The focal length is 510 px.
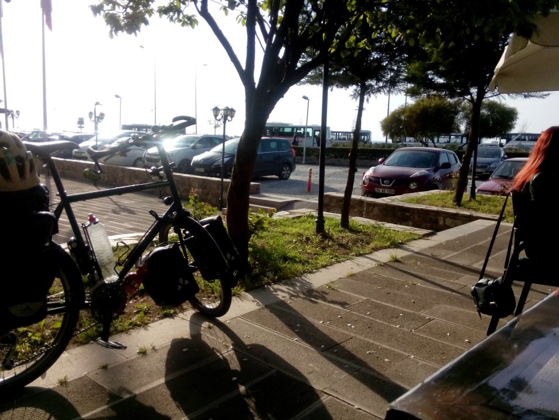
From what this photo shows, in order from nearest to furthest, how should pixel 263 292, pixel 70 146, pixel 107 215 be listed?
pixel 70 146 → pixel 263 292 → pixel 107 215

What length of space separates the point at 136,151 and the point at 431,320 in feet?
59.5

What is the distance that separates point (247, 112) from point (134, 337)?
2.41m

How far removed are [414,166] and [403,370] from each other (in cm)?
1081

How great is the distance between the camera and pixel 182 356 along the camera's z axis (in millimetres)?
3038

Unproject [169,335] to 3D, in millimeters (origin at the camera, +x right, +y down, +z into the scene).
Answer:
(-714, 815, 3330)

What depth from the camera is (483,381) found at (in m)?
1.13

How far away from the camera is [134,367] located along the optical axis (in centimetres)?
288

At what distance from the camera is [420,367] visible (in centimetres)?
301

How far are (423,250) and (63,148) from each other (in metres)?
4.34

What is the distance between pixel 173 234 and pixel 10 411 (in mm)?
1567

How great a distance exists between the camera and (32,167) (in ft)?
8.11

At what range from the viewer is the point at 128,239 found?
5.87 meters

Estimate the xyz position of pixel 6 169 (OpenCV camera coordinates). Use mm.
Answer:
(-1254, -184, 2341)

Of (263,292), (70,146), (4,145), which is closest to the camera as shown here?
(4,145)

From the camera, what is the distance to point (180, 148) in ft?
65.1

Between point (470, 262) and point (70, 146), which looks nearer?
point (70, 146)

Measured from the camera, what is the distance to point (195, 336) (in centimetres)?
333

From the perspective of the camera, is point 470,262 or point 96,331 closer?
point 96,331

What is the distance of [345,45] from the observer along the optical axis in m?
6.14

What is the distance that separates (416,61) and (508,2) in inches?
152

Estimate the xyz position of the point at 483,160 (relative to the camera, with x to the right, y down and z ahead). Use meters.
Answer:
(10.17, -2.46, 25.60)

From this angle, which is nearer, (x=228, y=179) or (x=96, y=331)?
(x=96, y=331)
